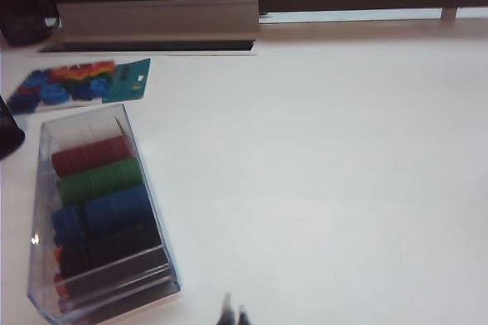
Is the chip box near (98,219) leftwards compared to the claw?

yes

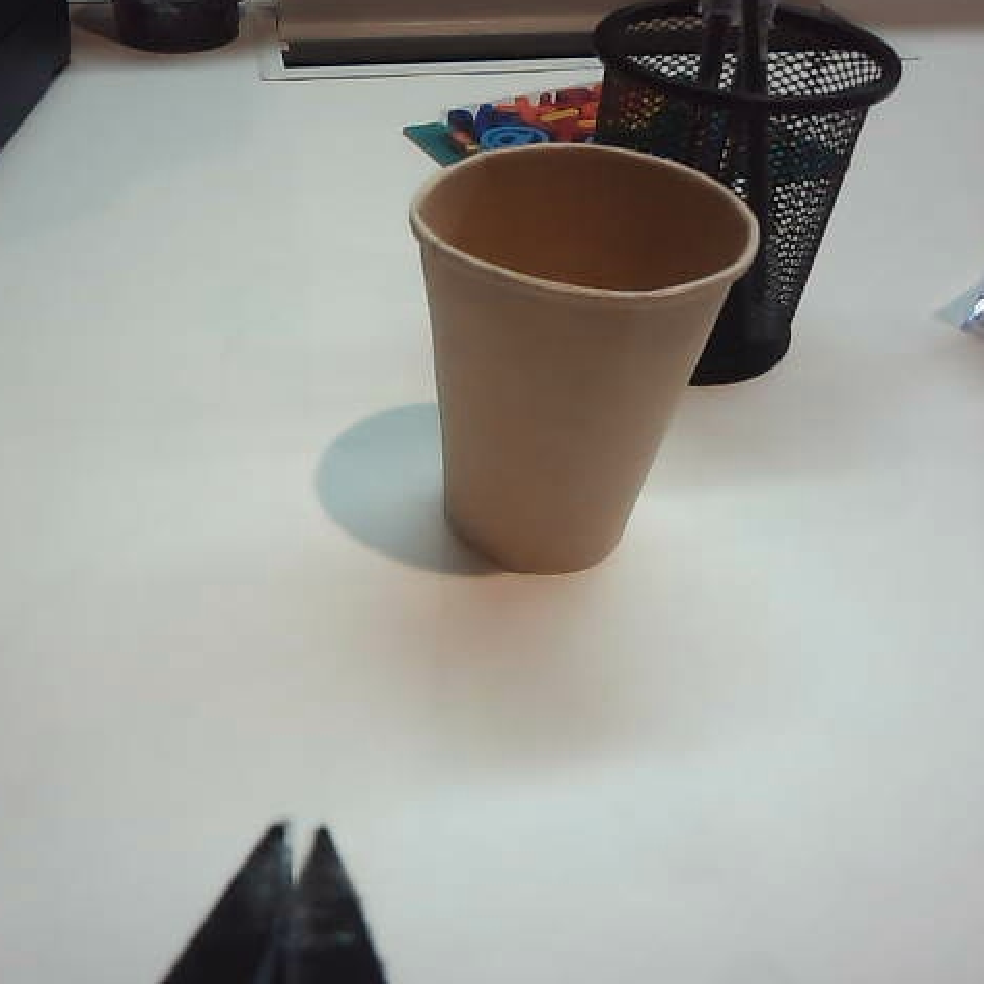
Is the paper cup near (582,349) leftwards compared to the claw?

no

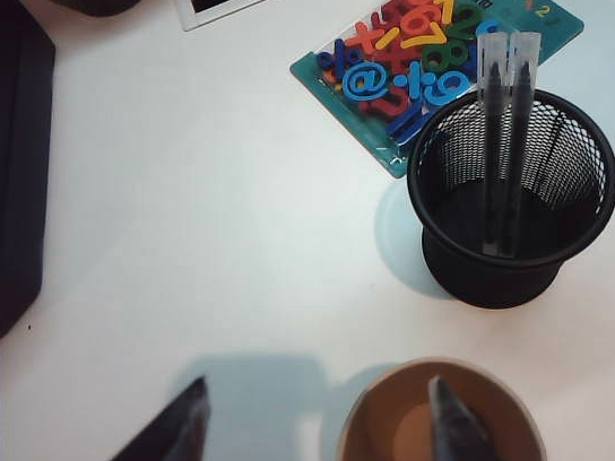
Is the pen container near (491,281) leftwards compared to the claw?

no

